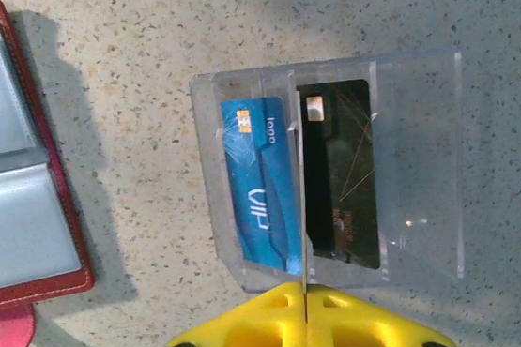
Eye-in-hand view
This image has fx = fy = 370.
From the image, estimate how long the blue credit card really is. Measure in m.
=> 0.085 meters
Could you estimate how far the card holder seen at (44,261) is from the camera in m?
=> 0.199 meters
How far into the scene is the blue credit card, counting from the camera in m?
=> 0.173 meters
